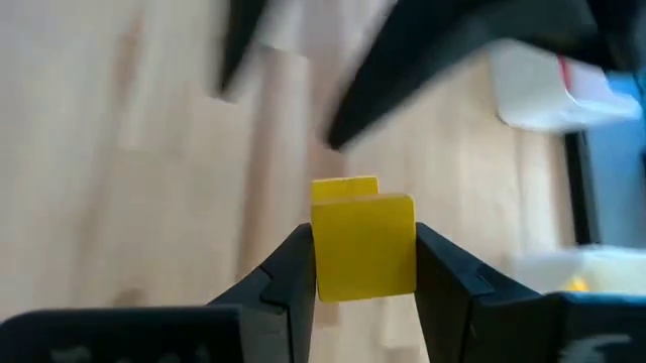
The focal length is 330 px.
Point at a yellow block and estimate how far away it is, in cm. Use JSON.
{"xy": [364, 247], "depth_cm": 9.2}
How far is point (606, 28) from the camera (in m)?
0.097
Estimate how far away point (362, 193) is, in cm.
10.1
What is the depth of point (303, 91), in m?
0.295
